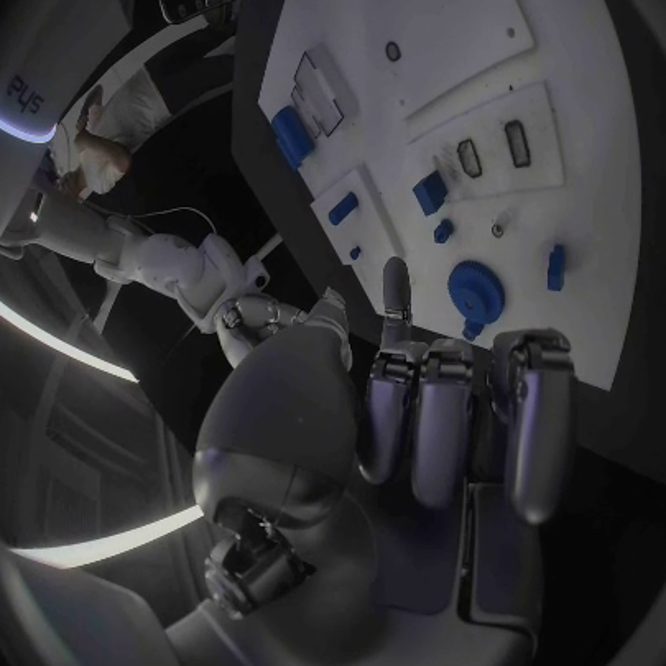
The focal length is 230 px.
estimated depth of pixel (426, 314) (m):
0.305
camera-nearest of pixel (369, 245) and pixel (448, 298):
pixel (448, 298)
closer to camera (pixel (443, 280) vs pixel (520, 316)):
pixel (520, 316)
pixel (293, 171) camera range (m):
0.356
